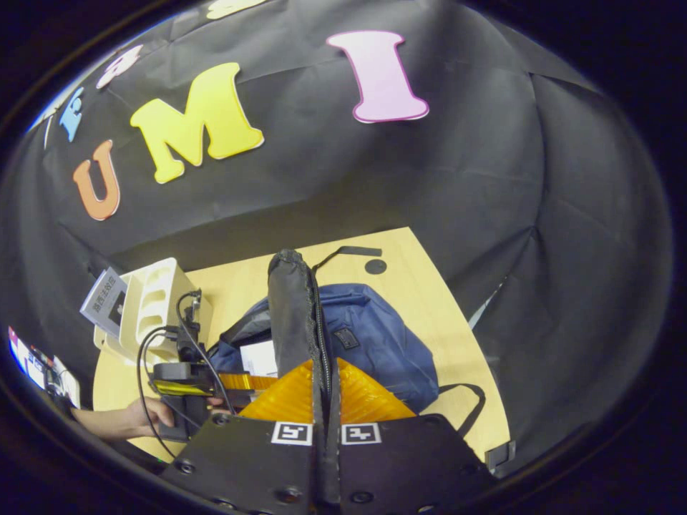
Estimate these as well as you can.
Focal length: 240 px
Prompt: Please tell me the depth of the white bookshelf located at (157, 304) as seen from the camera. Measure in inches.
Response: 16.1 inches

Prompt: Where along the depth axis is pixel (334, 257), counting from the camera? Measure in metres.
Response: 0.679 metres

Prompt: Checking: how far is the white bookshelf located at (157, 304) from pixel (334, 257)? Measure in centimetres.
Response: 49.9 centimetres

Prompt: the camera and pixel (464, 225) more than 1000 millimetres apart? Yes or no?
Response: no

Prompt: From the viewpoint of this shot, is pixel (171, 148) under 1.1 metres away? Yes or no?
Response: yes

